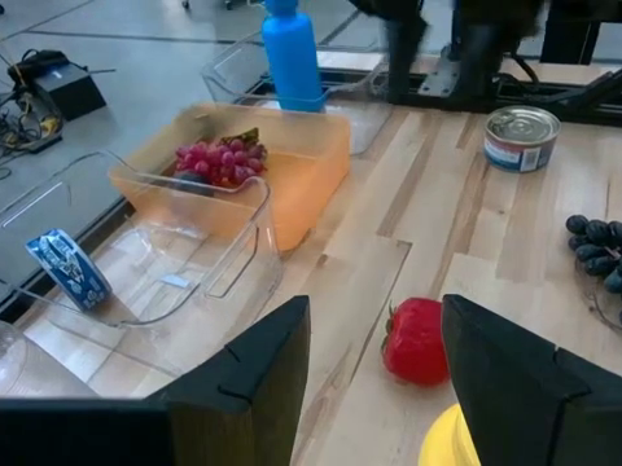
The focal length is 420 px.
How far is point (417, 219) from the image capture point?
46.8 cm

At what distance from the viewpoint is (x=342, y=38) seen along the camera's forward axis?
324.5 centimetres

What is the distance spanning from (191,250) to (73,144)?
256.9cm

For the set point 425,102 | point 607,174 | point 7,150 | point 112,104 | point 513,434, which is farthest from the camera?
point 112,104

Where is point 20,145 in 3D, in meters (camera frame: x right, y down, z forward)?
(-1.768, -0.533, 2.670)

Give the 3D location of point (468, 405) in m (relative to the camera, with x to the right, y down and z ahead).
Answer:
(0.034, 0.037, 0.087)

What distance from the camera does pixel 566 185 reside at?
0.46 metres

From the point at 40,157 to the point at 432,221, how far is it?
2784 mm

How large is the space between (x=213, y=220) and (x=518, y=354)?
0.43 metres

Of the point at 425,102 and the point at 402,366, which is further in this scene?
the point at 425,102

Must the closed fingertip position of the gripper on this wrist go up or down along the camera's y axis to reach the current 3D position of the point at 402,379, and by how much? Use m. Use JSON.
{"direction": "down", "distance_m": 0.100}

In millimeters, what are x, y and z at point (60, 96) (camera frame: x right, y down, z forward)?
(-1588, -869, 2769)

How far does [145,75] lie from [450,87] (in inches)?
124.65

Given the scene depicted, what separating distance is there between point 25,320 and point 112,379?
0.15 metres

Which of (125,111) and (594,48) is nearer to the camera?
(594,48)

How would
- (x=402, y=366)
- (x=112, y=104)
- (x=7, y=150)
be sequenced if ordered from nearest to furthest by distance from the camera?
(x=402, y=366)
(x=7, y=150)
(x=112, y=104)

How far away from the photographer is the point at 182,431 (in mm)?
39

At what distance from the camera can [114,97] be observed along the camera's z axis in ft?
10.00

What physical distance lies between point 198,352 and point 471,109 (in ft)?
1.64

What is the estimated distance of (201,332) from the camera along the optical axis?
41.0cm

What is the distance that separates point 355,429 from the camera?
1.039 feet

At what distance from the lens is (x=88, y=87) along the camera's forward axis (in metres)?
2.87

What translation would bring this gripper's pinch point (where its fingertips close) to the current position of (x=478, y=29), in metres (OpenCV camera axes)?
(0.093, -0.155, 0.161)

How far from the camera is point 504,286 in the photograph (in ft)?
1.25

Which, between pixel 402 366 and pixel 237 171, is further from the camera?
pixel 237 171

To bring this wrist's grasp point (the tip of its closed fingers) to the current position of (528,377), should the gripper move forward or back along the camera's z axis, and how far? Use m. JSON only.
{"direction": "back", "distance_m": 0.044}

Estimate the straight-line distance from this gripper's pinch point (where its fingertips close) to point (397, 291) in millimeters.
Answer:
303
